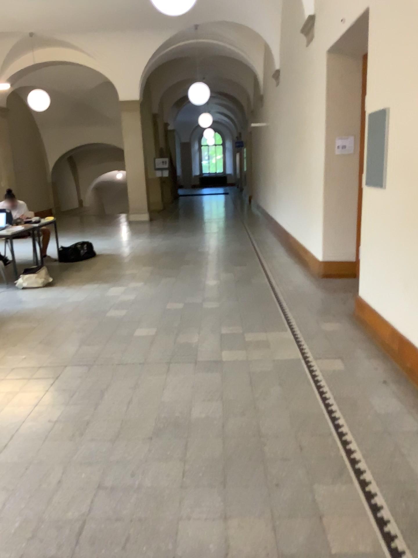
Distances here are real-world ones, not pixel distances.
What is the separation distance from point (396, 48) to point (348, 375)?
7.62 feet

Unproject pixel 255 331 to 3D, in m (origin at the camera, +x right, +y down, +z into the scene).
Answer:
(0.42, 0.53, 4.11)

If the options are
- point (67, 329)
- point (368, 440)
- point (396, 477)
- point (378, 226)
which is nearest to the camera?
point (396, 477)

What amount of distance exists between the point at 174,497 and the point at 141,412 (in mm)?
791

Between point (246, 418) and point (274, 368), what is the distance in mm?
730

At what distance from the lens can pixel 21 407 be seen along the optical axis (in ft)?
9.53

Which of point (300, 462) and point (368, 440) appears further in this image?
point (368, 440)

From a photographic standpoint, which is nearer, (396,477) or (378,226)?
(396,477)

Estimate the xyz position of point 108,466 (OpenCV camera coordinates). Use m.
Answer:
(-0.50, 0.98, 2.31)

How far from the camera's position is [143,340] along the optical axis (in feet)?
13.1

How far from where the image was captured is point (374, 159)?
3641 mm

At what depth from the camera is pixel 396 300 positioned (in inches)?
134

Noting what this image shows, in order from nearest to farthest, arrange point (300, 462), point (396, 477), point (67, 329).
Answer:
point (396, 477), point (300, 462), point (67, 329)

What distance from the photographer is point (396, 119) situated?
130 inches

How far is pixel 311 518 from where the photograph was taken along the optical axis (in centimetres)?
192

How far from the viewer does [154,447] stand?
2.45 m

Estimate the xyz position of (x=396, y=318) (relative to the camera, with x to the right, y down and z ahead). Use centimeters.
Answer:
(141, 34, 343)

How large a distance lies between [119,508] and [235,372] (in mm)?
1452

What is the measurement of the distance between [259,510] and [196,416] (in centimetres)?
83

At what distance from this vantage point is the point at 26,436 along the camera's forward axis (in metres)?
2.59

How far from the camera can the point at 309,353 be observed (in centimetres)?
362

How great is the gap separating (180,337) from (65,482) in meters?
1.92

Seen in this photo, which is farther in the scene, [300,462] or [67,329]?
[67,329]
